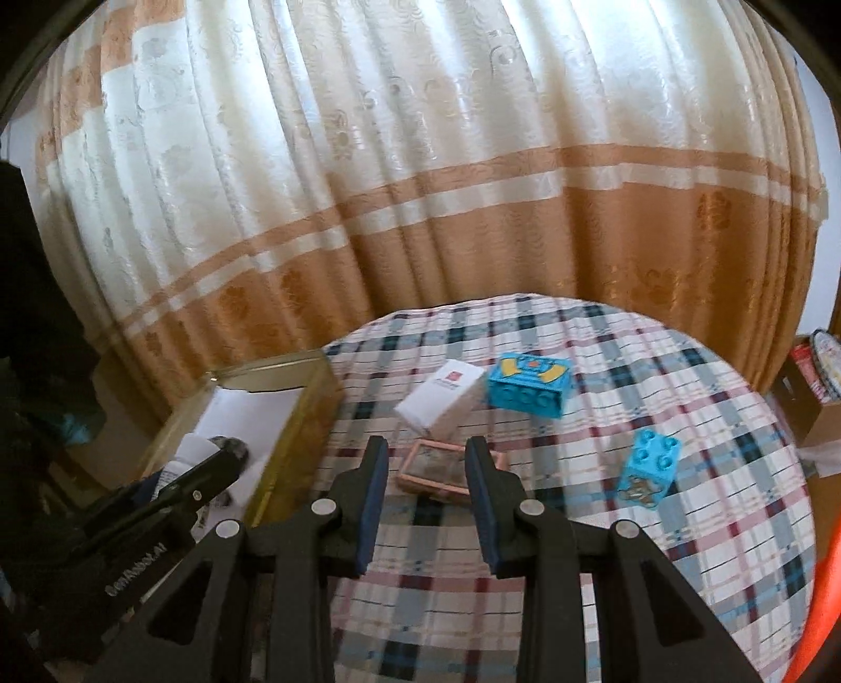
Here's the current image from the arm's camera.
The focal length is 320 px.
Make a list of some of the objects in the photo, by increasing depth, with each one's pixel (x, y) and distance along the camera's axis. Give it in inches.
blue toy block: [647, 477]; 5.6 in
brown cardboard box: [286, 483]; 8.4 in
pink rectangular frame: [412, 483]; 8.4 in
blue toy block: [536, 385]; 9.3 in
white small box: [434, 409]; 10.0 in

